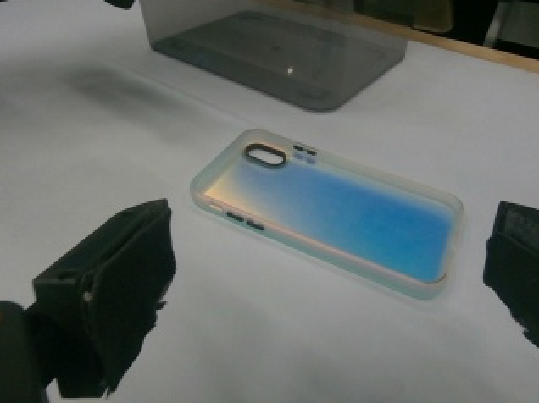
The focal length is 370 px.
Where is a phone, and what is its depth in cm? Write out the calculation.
Location: (360, 217)
Edges: (212, 161), (451, 253)
Size in pixels = √((451 - 212)² + (253 - 161)²) = 256 px
Actual size ≈ 15.5 cm
Distance = focal length × actual size / size in pixels = 370 × 15.5 / 256 = 22.4 cm
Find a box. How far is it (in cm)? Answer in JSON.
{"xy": [295, 48], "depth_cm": 26.8}
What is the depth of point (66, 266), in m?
0.062
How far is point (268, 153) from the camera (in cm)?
25.3
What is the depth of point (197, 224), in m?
0.206
